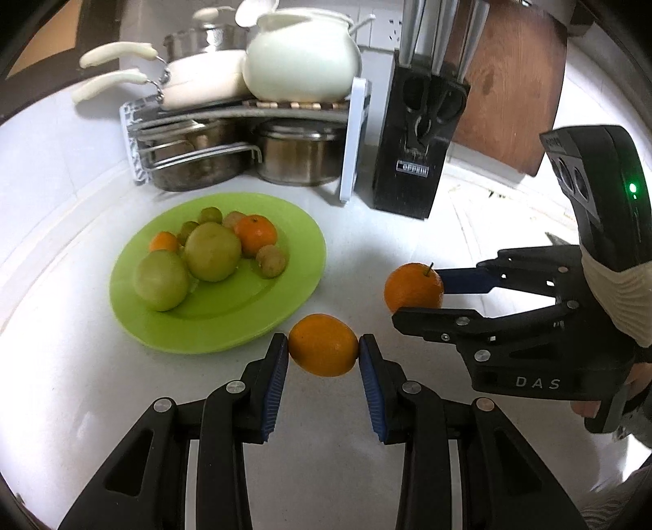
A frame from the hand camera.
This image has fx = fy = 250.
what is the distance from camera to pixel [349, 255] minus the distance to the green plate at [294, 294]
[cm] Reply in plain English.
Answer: It's 6.6 cm farther away.
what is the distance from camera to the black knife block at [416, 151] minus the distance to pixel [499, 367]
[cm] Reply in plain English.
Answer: It's 19.7 cm farther away.
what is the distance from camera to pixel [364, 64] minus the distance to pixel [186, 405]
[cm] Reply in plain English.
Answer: It's 26.0 cm farther away.
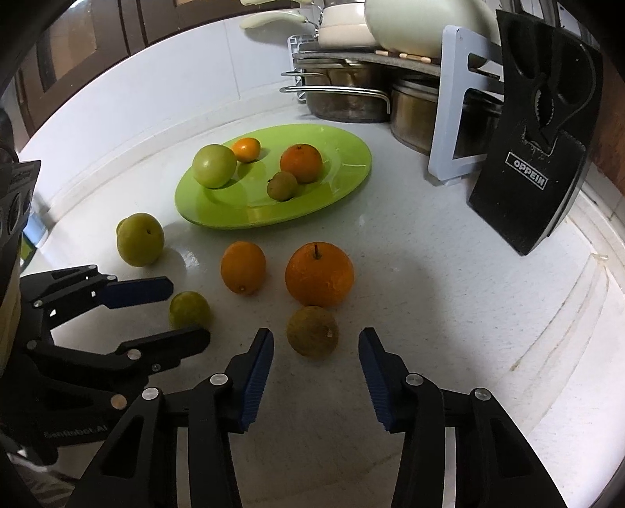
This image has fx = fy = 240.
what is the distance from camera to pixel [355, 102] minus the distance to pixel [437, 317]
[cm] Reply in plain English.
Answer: It's 17.0 cm farther away.
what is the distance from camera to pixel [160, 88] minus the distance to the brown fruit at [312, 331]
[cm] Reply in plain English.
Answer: It's 19.2 cm farther away.
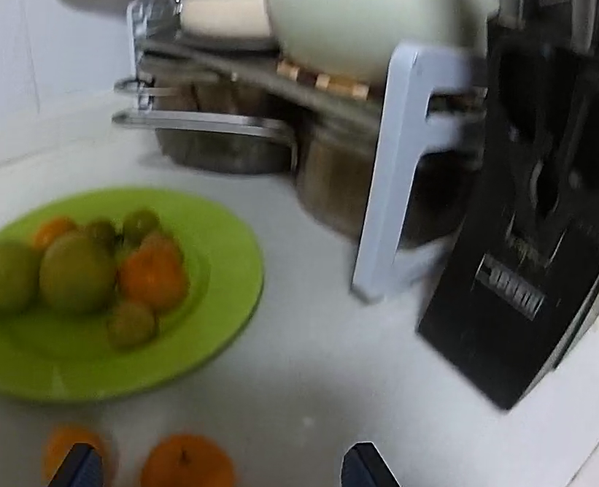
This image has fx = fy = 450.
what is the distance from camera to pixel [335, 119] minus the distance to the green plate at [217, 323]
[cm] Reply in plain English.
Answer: It's 8.0 cm farther away.
